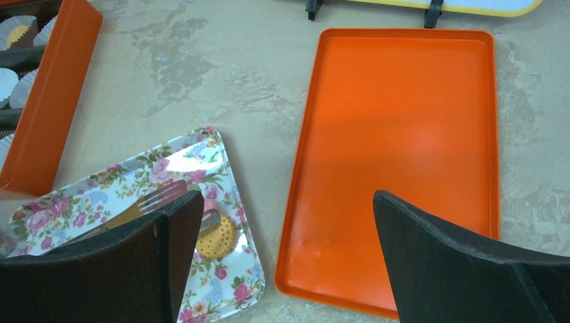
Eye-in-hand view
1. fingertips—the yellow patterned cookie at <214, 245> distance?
Around 19.0cm
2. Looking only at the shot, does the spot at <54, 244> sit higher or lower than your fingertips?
Lower
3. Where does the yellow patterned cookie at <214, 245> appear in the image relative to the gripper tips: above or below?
Below
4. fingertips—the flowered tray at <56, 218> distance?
Around 37.4cm
